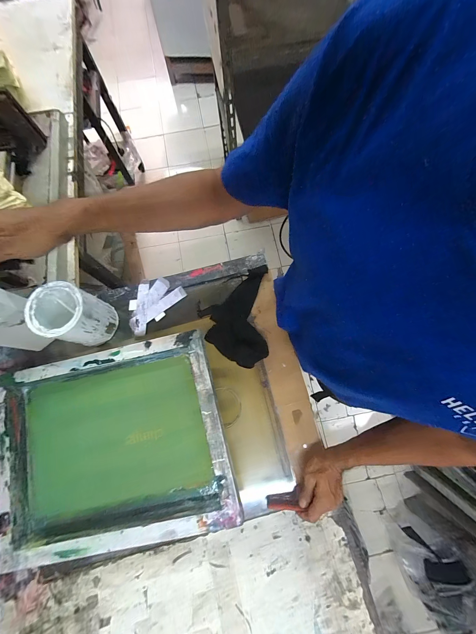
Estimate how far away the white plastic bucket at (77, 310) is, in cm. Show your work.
Edge pixels: (25, 303), (118, 322)
True size ≈ 20.8 cm
Size in pixels = √((118 - 25)² + (322 - 303)²) = 95 px
Focal length ≈ 240 px
Distance = focal length × true size / size in pixels = 240 × 20.8 / 95 = 52.5 cm
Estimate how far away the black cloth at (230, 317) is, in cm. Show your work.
Edge pixels: (250, 270), (251, 368)
True size ≈ 24.0 cm
Size in pixels = √((251 - 250)² + (368 - 270)²) = 98 px
Distance = focal length × true size / size in pixels = 240 × 24.0 / 98 = 58.8 cm
